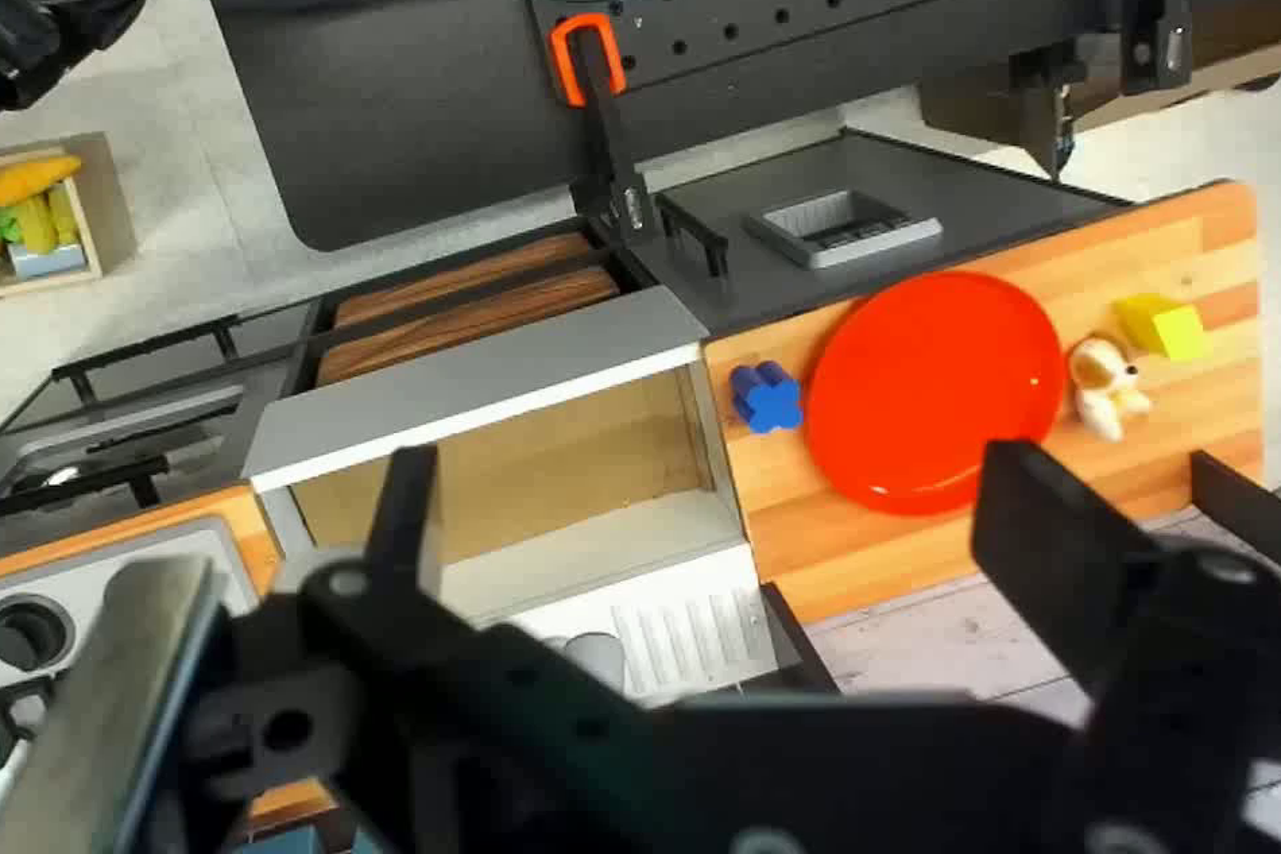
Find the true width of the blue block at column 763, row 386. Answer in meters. Best guess: 0.046 m.
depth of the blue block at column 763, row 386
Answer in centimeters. About 69.1 cm.
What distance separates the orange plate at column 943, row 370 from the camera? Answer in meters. Depth: 0.711 m.
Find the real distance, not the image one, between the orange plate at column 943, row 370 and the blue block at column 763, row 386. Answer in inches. About 5.3 in apart.
